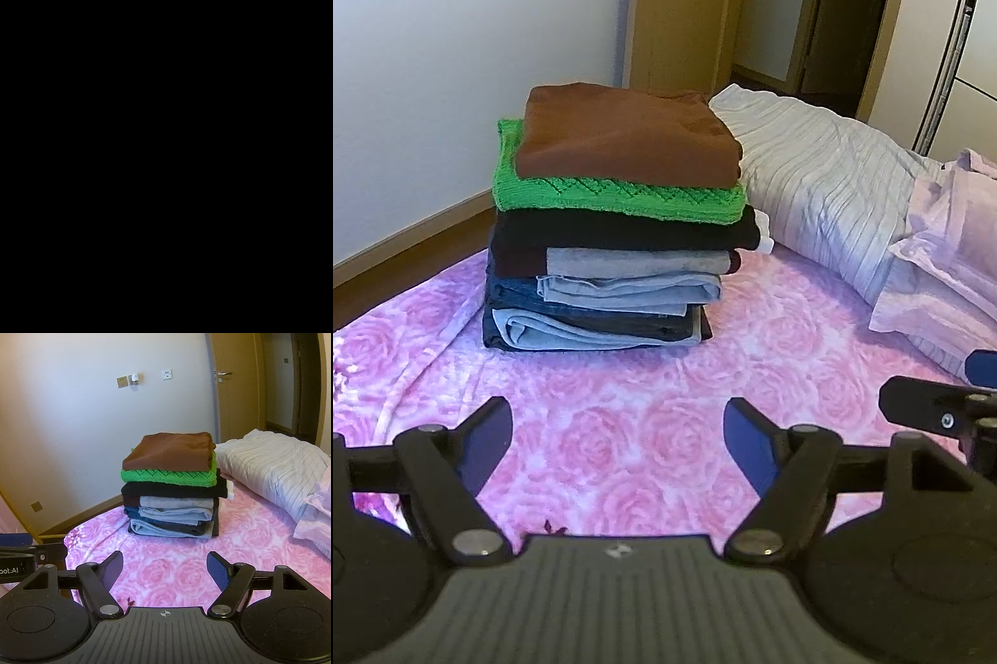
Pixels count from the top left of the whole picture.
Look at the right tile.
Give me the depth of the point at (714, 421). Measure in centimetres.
I'd estimate 65.6 centimetres.
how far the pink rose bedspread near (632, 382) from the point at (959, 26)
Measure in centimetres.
It comes to 209.0 centimetres.
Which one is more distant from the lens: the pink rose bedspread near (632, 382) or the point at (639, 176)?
The farther one is the pink rose bedspread near (632, 382).
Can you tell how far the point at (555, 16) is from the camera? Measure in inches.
The point at (555, 16) sits about 58.0 inches away.
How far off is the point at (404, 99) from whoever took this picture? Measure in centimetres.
The depth is 120.2 centimetres.
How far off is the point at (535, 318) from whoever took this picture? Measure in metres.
Close to 0.584 metres.
